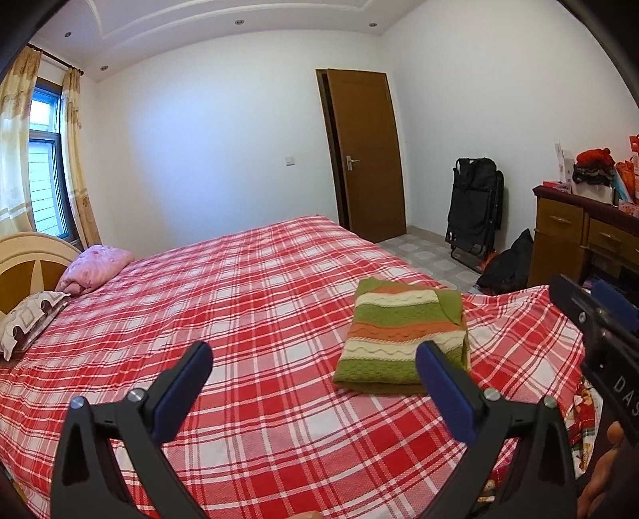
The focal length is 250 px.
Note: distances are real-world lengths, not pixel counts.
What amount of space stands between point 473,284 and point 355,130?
1.859 metres

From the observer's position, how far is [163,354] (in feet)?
1.485

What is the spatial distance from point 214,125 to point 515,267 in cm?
273.3

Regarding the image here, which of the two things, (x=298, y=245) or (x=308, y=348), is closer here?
(x=308, y=348)

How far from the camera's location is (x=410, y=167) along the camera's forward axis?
248.7cm

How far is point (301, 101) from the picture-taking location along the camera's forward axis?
2.057 m

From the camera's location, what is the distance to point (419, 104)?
1.933m

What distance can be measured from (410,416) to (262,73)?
9.099ft

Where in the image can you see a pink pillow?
[94,268]

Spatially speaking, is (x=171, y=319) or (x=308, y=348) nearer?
(x=308, y=348)

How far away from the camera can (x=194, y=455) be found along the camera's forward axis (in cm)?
23.5

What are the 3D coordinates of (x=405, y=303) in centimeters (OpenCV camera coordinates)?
(17.0, 5.7, 41.9)

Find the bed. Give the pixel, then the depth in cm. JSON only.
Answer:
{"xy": [240, 288], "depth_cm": 70.5}

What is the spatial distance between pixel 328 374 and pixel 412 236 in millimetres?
2714

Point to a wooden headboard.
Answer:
(28, 260)

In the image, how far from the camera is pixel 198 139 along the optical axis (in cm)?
190.7

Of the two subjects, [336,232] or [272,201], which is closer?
[336,232]

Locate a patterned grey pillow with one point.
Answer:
(28,319)

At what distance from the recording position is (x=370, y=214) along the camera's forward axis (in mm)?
2587

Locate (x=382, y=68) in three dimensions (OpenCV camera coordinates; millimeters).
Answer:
(834, -2434, 2068)

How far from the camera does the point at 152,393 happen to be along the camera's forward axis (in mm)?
66
